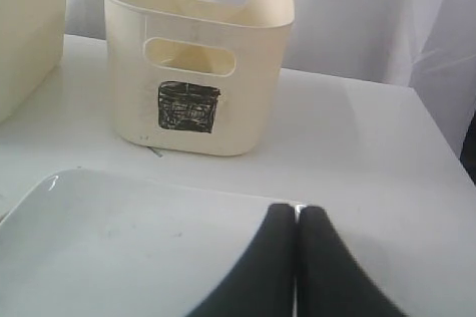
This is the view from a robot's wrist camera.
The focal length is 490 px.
does the gripper need to shift right to line up with the large white plate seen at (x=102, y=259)
No

Measure how far the large white plate sits above or below the gripper's centerline in the wrist view. Roughly is fine. Don't use digits.
Seven inches down

What advance is still needed to bring the fingertips level with the large white plate? Roughly is fine. Don't use digits.
Eight inches

